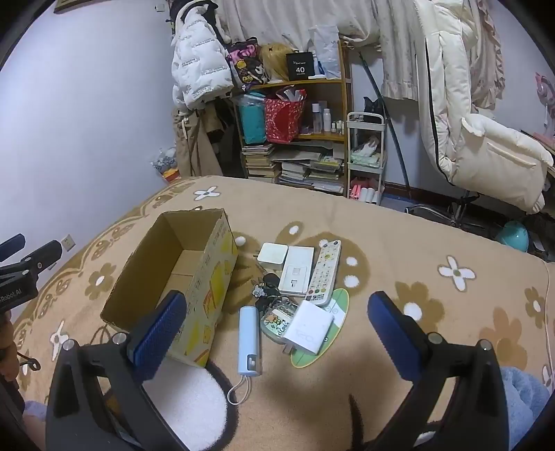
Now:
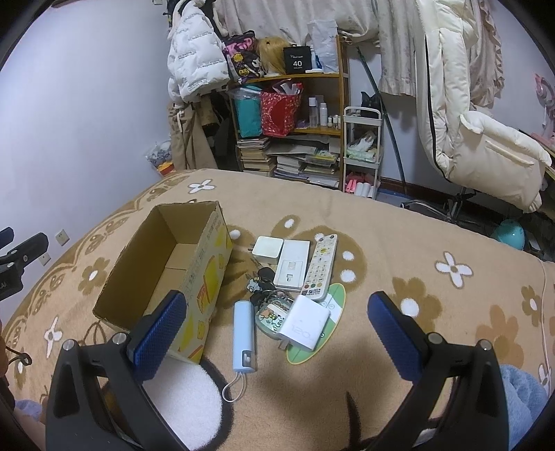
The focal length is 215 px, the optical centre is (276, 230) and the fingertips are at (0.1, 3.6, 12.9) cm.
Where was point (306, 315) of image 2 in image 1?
[310, 320]
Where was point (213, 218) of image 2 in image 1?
[219, 225]
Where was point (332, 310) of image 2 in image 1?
[336, 315]
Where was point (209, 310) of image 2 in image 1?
[215, 315]
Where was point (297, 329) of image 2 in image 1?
[301, 333]
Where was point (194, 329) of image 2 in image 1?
[199, 333]
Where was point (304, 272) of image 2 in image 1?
[308, 277]
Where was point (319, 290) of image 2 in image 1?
[323, 295]
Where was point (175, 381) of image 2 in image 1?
[180, 384]
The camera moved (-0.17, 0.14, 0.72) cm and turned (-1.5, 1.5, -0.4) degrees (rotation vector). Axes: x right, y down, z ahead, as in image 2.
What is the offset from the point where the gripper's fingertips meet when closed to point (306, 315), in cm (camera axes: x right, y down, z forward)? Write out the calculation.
In image 1: (310, 320)
Lens distortion: small
Corrected for the turn = (310, 320) rotated by (1.5, -1.5, 0.4) degrees = (303, 313)
Shift in x = 303 - 306 = -3 px, too small to triangulate
Depth by eye ≈ 25.6 cm
Right of the camera ≈ 3.9 cm
Down from the camera ≈ 10.8 cm
From the fingertips = (right, down, depth) - fingertips = (3.9, 10.8, 25.6) - (0.1, 3.6, 12.9) = (3.8, 7.2, 12.7) cm
Would closing now pinch that exact spot? no
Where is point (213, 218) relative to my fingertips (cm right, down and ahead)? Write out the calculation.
In image 1: (219, 225)
Lens distortion: small
Corrected for the turn = (219, 225) rotated by (1.5, -1.5, 0.4) degrees = (213, 219)
Shift in y = 219 - 218 = 1 px, too small to triangulate
Depth by eye ≈ 32.7 cm
Right of the camera ≈ -9.8 cm
Down from the camera ≈ -1.9 cm
From the fingertips = (right, down, depth) - fingertips = (-9.8, -1.9, 32.7) - (0.1, 3.6, 12.9) = (-9.9, -5.5, 19.8) cm
Would closing now pinch that exact spot? no
